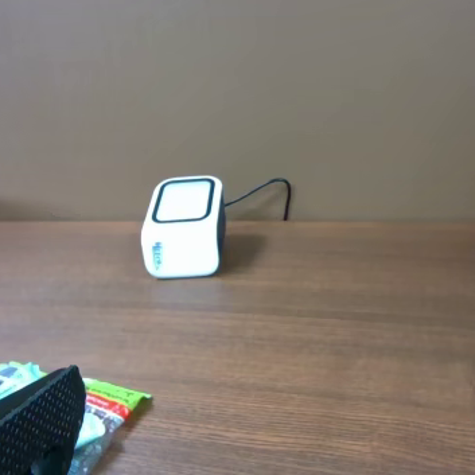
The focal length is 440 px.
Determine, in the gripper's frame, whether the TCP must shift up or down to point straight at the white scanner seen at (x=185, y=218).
down
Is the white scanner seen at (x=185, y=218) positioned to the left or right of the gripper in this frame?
left
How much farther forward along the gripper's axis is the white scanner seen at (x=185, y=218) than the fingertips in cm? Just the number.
40.0
